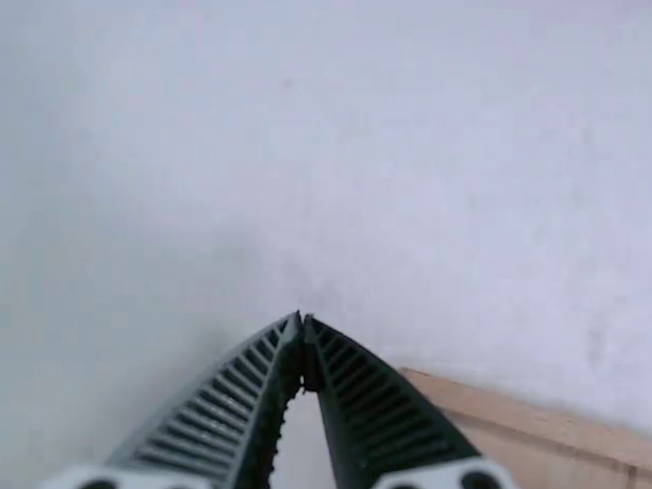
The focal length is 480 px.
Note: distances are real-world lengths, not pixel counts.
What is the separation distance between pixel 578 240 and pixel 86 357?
169 millimetres

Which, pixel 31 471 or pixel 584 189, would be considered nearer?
pixel 31 471

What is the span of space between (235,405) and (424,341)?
0.268ft

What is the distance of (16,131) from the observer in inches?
6.05

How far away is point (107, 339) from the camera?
5.84 inches

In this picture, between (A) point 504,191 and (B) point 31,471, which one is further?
(A) point 504,191

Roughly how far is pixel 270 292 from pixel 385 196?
51mm

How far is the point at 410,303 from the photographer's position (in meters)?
0.16

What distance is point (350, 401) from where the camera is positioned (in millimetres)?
99

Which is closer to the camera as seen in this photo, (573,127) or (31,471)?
(31,471)

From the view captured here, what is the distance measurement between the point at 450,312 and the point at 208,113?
0.11 m

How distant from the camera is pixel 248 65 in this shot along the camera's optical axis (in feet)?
0.55

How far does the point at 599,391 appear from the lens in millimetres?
165

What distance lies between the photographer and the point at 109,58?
0.16 meters

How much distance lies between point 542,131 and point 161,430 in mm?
159

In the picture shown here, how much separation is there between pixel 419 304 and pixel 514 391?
0.137 ft

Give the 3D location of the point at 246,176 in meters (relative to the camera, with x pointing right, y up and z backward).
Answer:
(-0.027, 0.023, -0.161)

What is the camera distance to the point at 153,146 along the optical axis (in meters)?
0.16

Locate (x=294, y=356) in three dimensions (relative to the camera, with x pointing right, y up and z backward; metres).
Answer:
(-0.008, -0.028, -0.120)

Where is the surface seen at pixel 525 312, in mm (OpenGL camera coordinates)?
(68, -23, -166)

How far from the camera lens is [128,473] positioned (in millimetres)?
76
